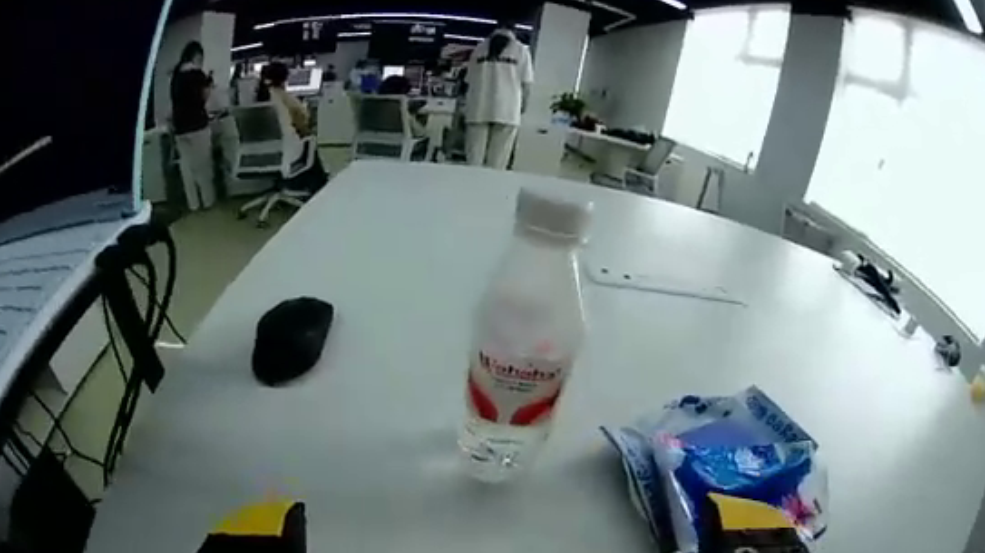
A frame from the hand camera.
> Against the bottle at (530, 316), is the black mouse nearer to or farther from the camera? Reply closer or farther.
Farther.
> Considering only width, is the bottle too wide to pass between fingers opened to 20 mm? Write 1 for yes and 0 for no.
1
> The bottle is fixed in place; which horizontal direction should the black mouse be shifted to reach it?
Right.
